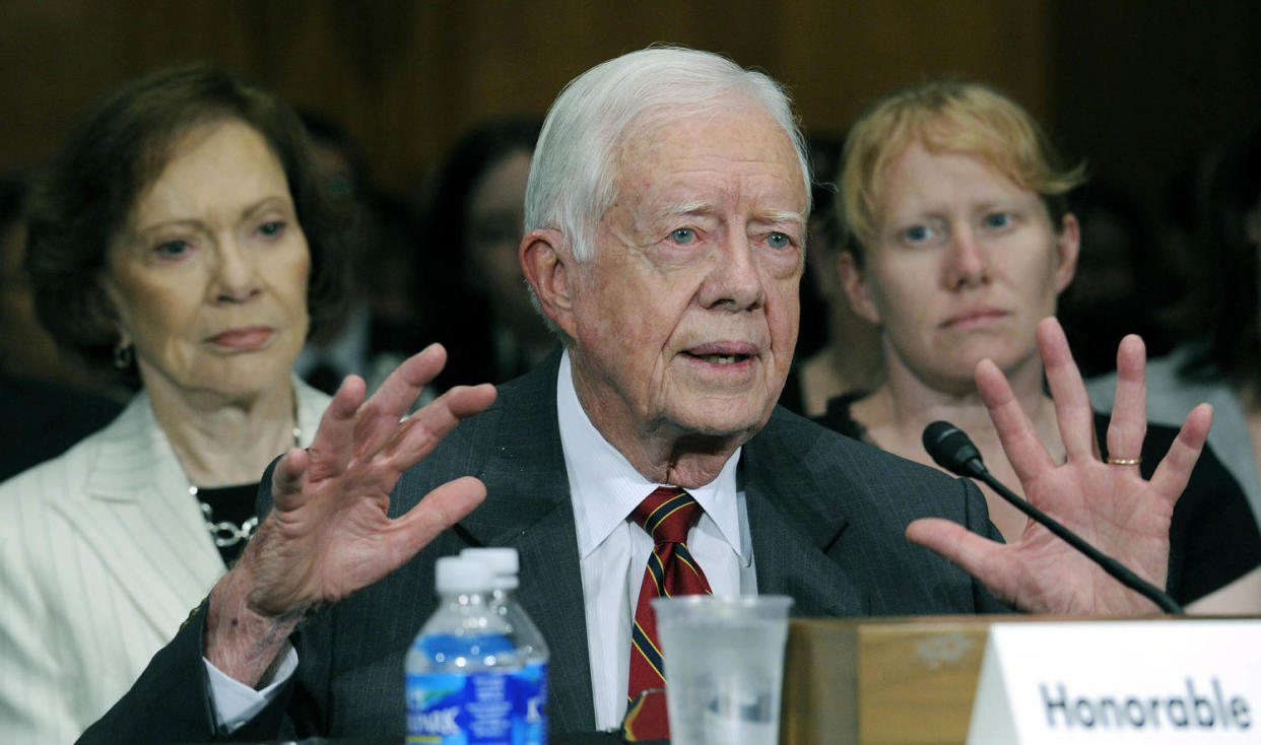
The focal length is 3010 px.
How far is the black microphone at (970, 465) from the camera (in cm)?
316.3
